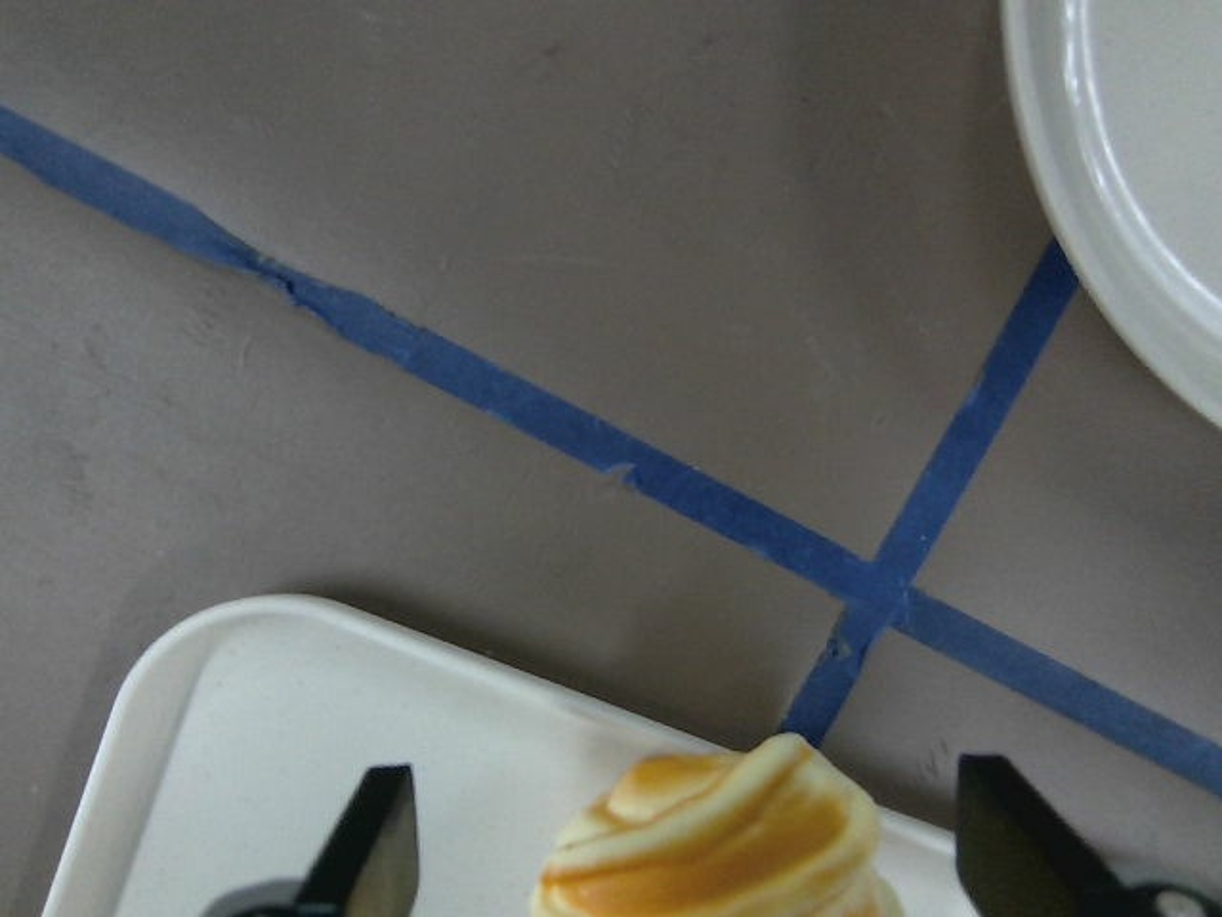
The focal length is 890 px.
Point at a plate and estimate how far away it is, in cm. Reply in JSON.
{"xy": [252, 717], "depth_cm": 18.9}
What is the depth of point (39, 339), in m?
0.183
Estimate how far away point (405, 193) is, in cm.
18.1
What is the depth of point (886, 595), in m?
0.190
